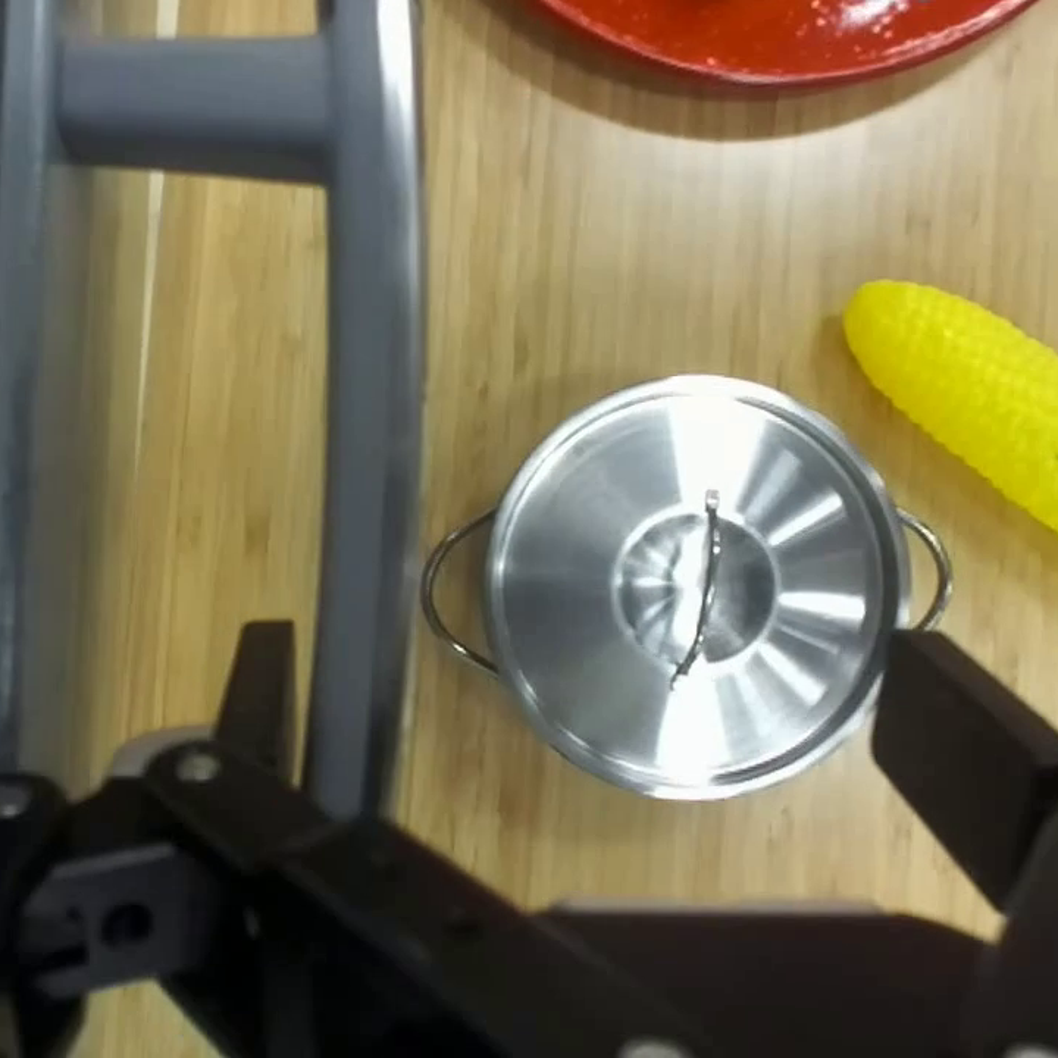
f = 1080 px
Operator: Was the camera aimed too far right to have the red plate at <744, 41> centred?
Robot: no
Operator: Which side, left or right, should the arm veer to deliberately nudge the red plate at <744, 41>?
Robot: right
